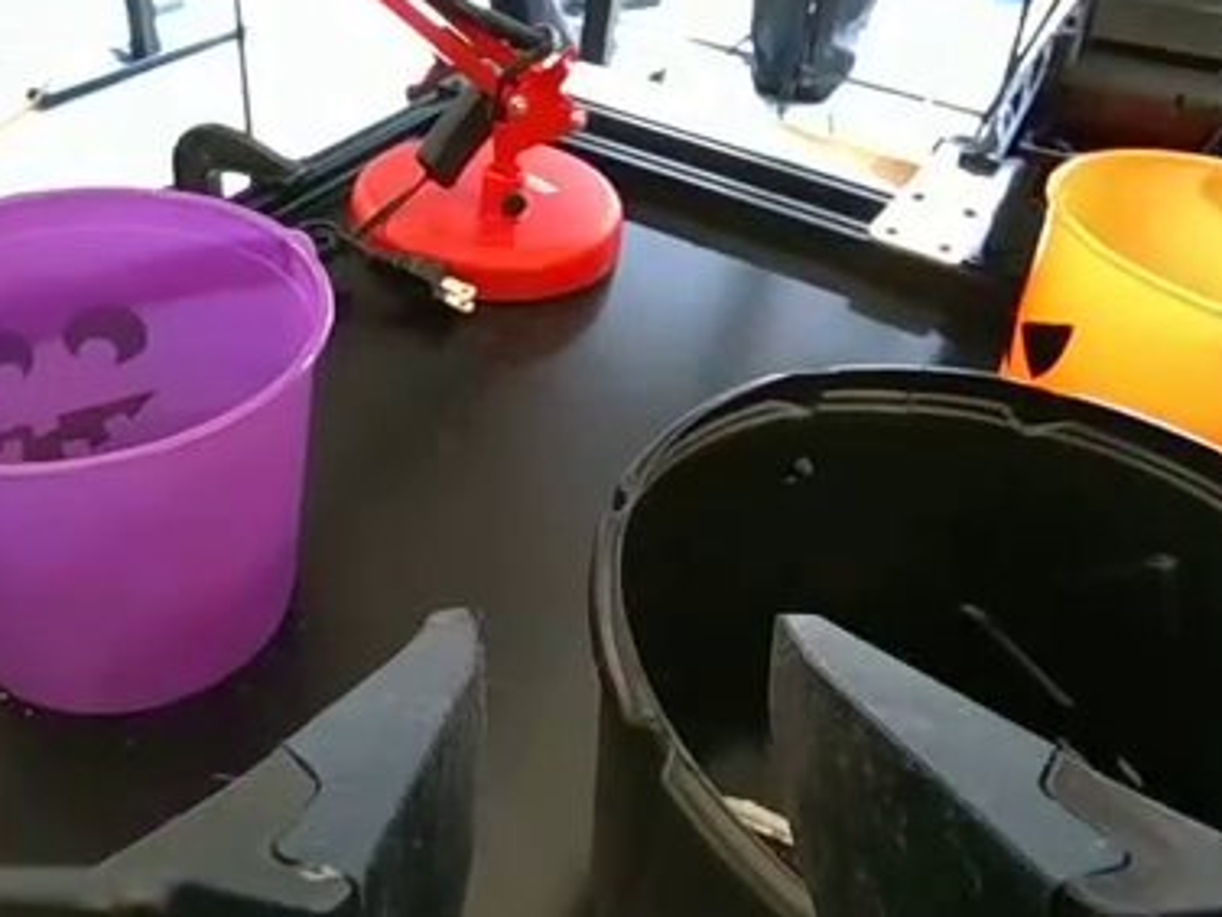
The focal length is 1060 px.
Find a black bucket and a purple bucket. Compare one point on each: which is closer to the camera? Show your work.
Black bucket: at (1028, 538), depth ≈ 27.8 cm
Purple bucket: at (47, 359), depth ≈ 36.7 cm
Comparison: 27.8 < 36.7
Closer: black bucket
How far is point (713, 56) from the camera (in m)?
3.14
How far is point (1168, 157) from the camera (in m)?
0.44
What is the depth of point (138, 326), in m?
0.37
